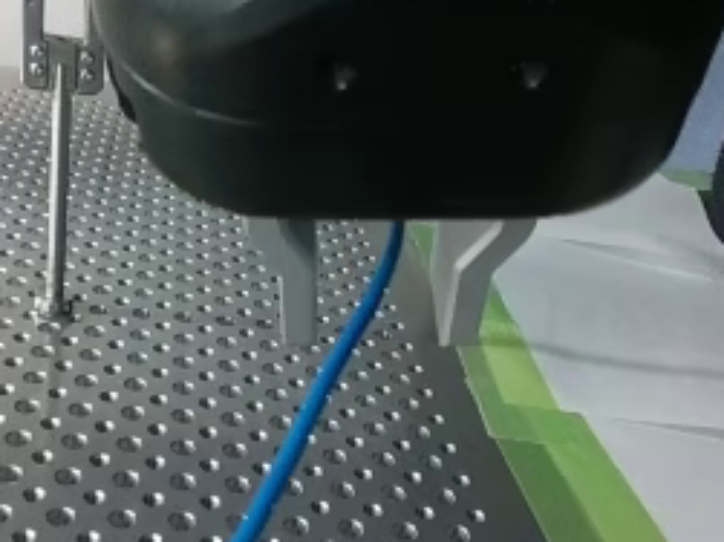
* **3D dist the spot at (x=119, y=200) to the spot at (x=364, y=491) (mm):** 281
* **3D dist the spot at (x=113, y=99) to the spot at (x=209, y=459) (mm):** 457
* **3D dist the spot at (x=1, y=70) to the spot at (x=693, y=364) (mm):** 570
* **depth at the spot at (x=119, y=200) (mm):** 530
* **the spot at (x=209, y=459) observed depth (mm):** 326
* **nearer of the spot at (x=364, y=491) and the spot at (x=113, y=99):** spot at (x=364, y=491)
